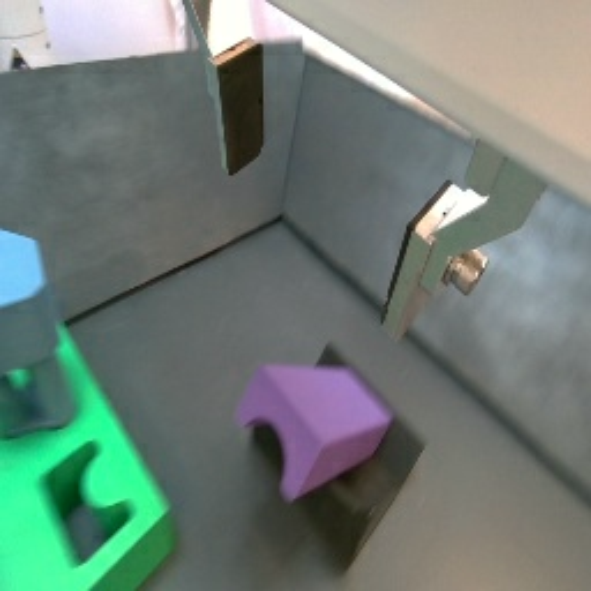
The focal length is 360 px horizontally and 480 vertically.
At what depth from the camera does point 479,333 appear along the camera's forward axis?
0.417m

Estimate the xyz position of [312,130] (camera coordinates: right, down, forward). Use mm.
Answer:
(38, -201, 577)

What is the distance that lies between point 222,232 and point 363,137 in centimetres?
23.3

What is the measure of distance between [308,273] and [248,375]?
16.3cm

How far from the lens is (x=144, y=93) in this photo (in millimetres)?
457

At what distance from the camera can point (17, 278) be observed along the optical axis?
21.9cm

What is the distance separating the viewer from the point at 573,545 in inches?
12.74

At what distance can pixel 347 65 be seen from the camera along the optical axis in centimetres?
59.0

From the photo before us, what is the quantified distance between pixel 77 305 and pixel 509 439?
1.586ft

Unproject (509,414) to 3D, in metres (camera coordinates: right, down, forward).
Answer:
(0.240, 0.095, 0.390)

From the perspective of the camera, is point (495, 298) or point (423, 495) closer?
point (423, 495)

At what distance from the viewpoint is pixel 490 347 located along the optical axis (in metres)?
0.410

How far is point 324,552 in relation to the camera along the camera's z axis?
294 millimetres

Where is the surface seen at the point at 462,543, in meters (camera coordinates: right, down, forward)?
(0.152, 0.161, 0.313)

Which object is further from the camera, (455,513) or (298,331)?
(298,331)

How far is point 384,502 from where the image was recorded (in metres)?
0.315

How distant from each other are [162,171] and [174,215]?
44 mm

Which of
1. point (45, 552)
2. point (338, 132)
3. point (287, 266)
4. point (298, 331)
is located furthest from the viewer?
point (338, 132)

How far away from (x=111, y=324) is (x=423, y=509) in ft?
1.166

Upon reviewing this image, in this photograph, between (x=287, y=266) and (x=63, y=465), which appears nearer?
(x=63, y=465)

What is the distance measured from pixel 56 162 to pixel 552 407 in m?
0.570

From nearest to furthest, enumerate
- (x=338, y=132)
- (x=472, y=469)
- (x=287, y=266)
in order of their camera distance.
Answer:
(x=472, y=469), (x=287, y=266), (x=338, y=132)

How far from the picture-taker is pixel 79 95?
41.4cm
